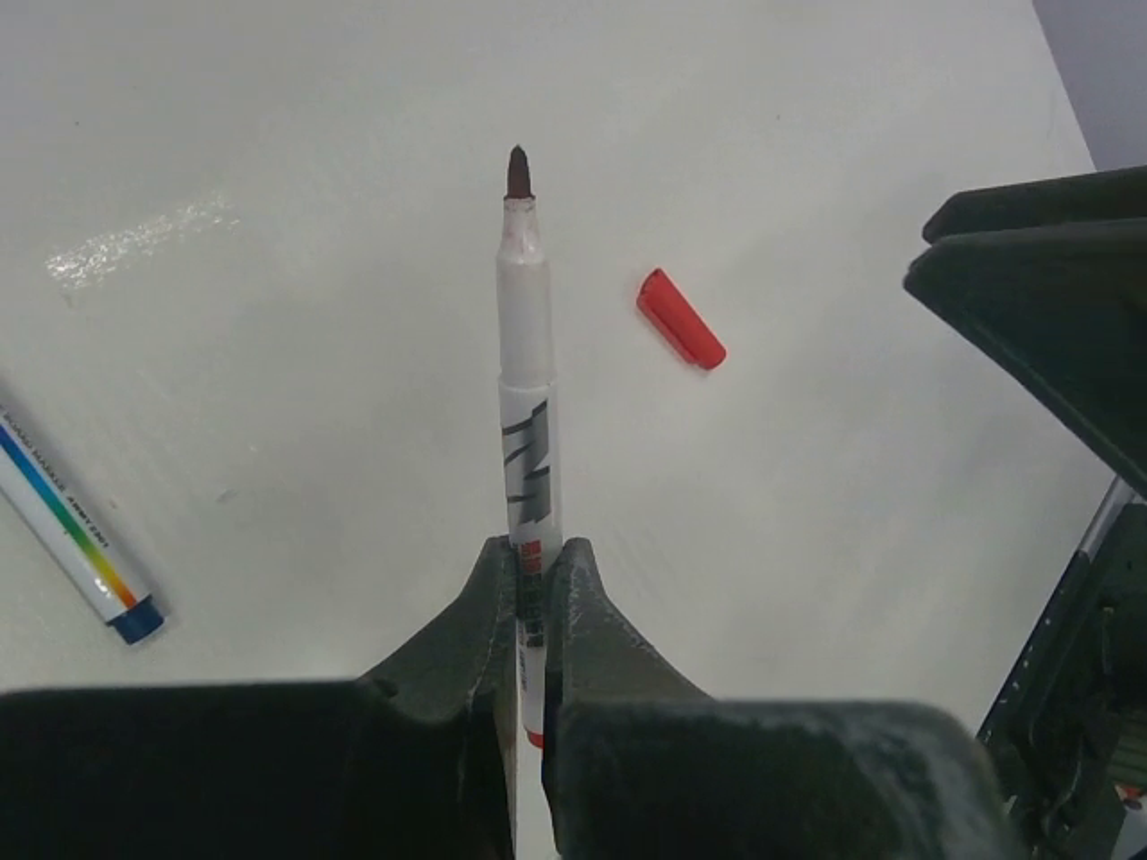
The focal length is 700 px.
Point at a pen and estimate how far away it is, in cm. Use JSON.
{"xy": [61, 520], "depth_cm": 15.1}
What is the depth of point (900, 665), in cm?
31.0
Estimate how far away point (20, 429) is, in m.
0.15
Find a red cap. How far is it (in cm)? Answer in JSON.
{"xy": [664, 303], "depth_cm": 24.9}
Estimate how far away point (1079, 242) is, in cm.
12.5
